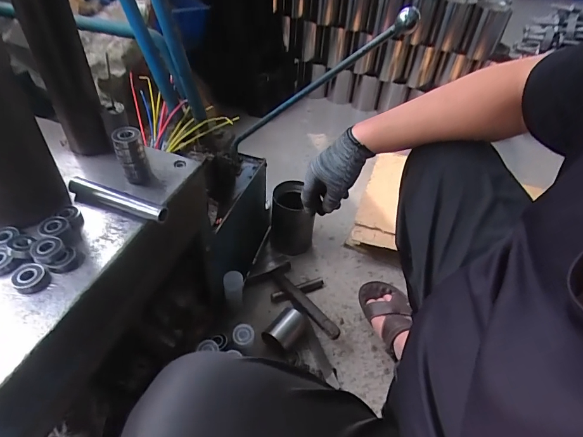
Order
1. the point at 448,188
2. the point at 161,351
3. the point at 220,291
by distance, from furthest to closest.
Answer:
1. the point at 220,291
2. the point at 161,351
3. the point at 448,188

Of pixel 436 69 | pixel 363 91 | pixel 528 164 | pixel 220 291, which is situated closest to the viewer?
pixel 220 291

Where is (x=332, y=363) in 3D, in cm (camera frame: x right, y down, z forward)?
(9.1, 32.3, 84.6)

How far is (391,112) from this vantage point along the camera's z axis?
0.552 m

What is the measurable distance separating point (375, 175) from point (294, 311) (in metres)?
0.536

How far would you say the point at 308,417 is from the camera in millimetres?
310

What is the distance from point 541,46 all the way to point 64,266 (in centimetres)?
174.5

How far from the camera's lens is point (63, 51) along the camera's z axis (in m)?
0.502

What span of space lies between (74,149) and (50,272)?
0.829 feet

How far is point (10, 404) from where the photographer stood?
36.7 centimetres

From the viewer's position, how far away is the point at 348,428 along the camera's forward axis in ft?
1.074

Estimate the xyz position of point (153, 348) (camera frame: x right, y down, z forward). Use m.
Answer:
(-0.273, 0.256, 0.753)

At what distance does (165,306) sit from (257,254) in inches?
11.83

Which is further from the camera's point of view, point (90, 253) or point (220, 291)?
point (220, 291)

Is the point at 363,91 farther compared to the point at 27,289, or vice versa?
the point at 363,91

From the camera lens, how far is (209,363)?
0.320 m

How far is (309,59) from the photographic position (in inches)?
64.13

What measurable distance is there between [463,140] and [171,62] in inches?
20.12

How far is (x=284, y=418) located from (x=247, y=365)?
0.179 feet

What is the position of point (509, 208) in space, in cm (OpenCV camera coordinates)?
(29.4, -1.3, 51.2)

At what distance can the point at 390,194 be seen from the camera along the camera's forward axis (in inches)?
46.30

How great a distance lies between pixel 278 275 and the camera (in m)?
0.967

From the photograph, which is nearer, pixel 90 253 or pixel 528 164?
pixel 90 253
